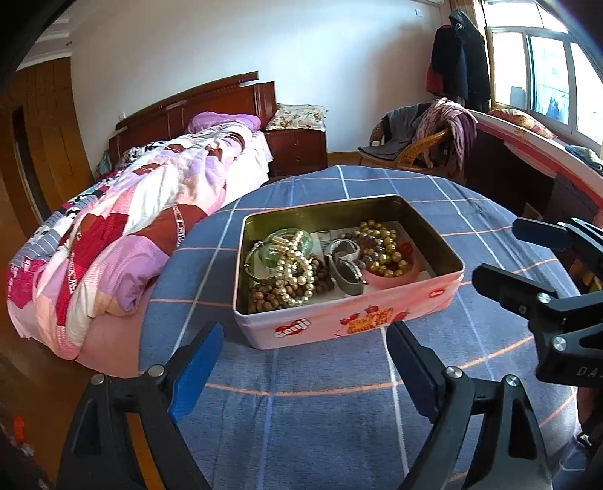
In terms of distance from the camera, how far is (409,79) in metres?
1.659

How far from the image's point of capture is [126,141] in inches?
68.90

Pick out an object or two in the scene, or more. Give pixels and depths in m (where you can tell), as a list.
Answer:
- quilted bed [132,227]: 0.568 m
- pearl strand [291,264]
- round bench [339,395]: 0.146 m
- green bangle [288,243]
- silver watch [346,265]: 0.206 m
- pink tin [348,320]: 0.171 m

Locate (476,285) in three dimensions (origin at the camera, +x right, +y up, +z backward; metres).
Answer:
(0.097, -0.014, -0.103)

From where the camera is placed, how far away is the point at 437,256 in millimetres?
210

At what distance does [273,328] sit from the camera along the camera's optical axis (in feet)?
0.539

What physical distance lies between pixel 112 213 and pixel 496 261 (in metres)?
0.952

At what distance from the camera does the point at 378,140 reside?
1294 mm

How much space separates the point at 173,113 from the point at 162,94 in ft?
1.237

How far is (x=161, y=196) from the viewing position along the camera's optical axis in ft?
2.075

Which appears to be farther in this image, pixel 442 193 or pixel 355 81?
pixel 355 81

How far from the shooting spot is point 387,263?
23.1 cm

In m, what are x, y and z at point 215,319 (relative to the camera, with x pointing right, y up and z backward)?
(-0.083, -0.056, -0.203)

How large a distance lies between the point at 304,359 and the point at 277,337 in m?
0.028

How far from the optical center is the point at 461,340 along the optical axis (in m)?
0.161

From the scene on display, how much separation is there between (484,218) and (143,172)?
49.55 inches

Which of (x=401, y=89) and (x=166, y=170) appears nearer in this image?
(x=166, y=170)

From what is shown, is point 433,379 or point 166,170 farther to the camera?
point 166,170
